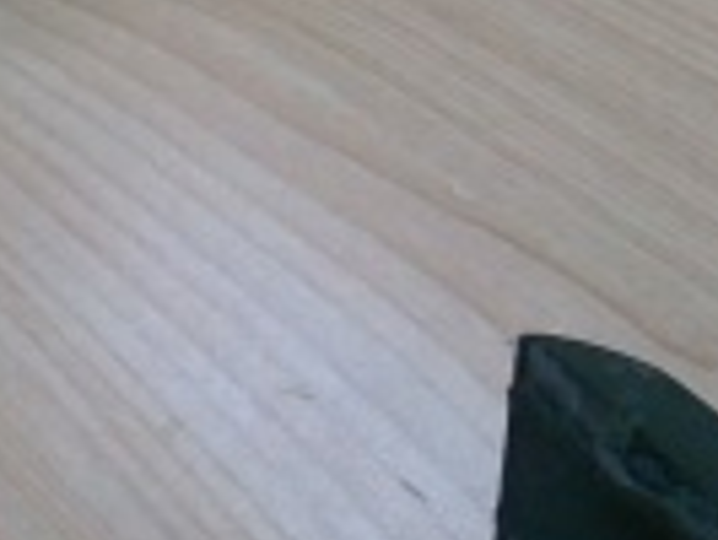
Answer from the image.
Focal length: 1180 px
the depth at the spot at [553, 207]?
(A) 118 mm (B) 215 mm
B
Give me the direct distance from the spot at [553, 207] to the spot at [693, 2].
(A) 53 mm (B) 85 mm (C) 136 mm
A
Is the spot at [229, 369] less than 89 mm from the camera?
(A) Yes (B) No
B
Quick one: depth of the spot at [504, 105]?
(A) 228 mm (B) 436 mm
A
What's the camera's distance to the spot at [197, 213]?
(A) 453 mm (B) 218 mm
B
